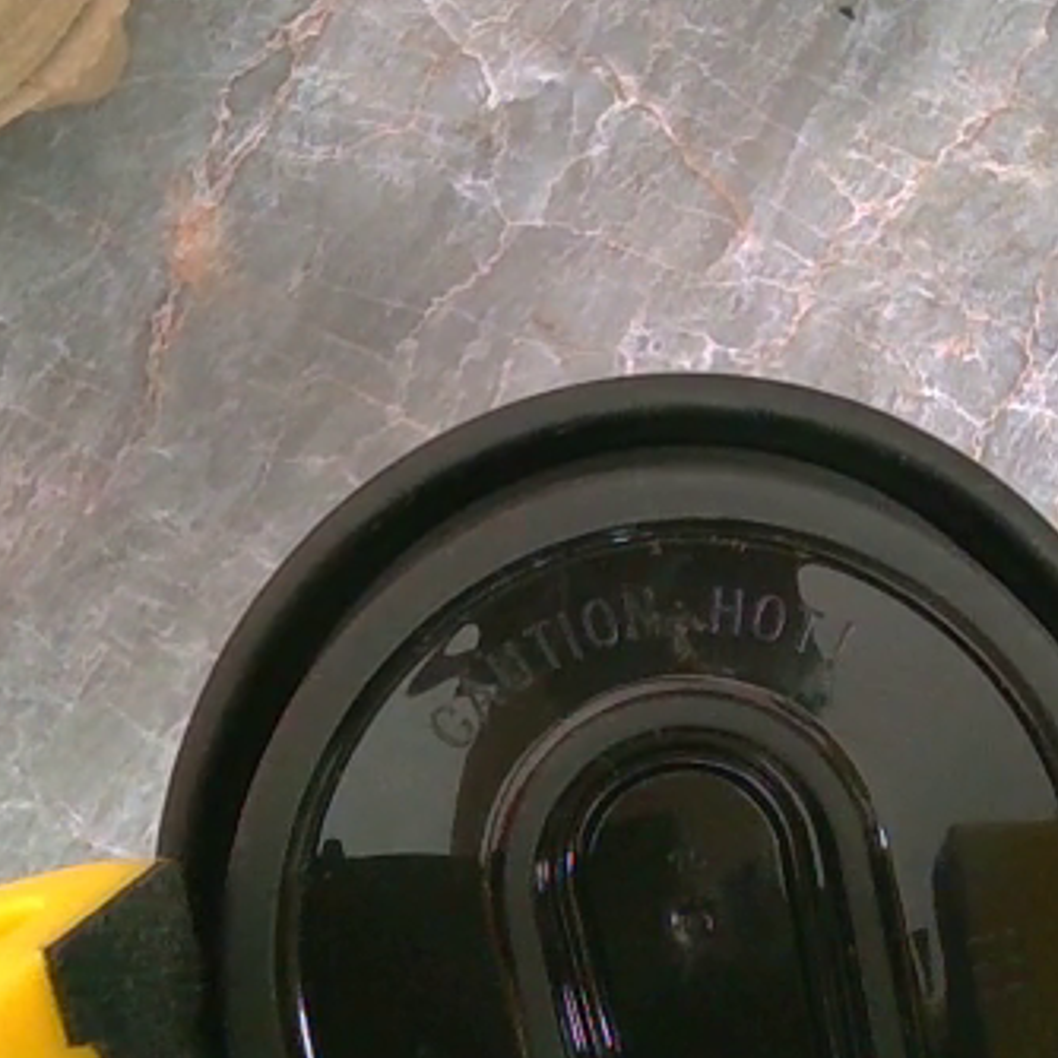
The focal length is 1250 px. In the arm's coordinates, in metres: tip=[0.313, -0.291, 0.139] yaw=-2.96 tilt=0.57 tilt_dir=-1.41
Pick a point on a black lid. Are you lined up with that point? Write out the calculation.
Black lid: at (685, 815)
Going straight down, the gripper lands at: (703, 911)
Error right in the picture: about -0.001 m
Error up in the picture: about 0.007 m
Picture right, in the arm's axes = (cos(yaw), sin(yaw)) = (cos(-2.96), sin(-2.96)) = (-0.984, -0.181)
Picture up, in the arm's axes = (-sin(yaw), cos(yaw)) = (0.181, -0.984)
Move = error right * picture right + error up * picture up = -0.001 * (-0.984, -0.181) + 0.007 * (0.181, -0.984) = (0.002, -0.007) m
Target = tip + move = (0.313, -0.291) + (0.002, -0.007) = (0.315, -0.298) m
Length of the move = sqrt(0.002^2 + (-0.007)^2) = 0.007 m
Lined up (within 0.02 m)? 0.007 < 0.02, so yes
